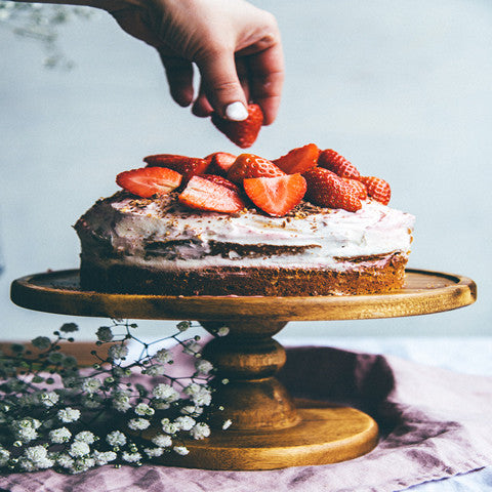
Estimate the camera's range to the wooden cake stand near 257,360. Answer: The wooden cake stand near 257,360 sits about 70.7cm away.
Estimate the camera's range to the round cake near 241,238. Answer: The round cake near 241,238 sits about 66.0cm away.
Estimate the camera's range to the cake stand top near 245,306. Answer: The cake stand top near 245,306 sits about 61.3cm away.
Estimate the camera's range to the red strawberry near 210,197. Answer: The red strawberry near 210,197 sits about 67.3cm away.
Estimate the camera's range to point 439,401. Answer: Point 439,401 sits about 79.3cm away.
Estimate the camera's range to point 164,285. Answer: Point 164,285 sits about 67.3cm away.
